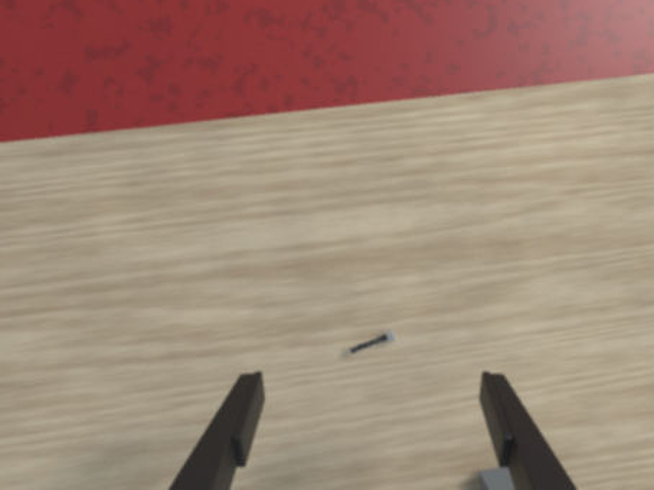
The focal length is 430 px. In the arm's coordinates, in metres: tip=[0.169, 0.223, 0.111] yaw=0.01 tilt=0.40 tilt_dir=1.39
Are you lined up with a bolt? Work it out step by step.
Bolt: at (373, 342)
Spot straight below the gripper: (364, 347)
Gap right in the image: about 0.004 m
Gap up in the image: about 0.002 m
Image right, in the arm's axes = (cos(yaw), sin(yaw)) = (cos(0.01), sin(0.01)) = (1.000, 0.010)
Image up, in the arm's axes = (-sin(yaw), cos(yaw)) = (-0.010, 1.000)
Move = gap right * image right + gap up * image up = 0.004 * (1.000, 0.010) + 0.002 * (-0.010, 1.000) = (0.004, 0.002) m
New position = tip + move = (0.169, 0.223) + (0.004, 0.002) = (0.173, 0.225) m
Length of the move = sqrt(0.004^2 + 0.002^2) = 0.004 m
Lined up (within 0.02 m)? 0.004 < 0.02, so yes
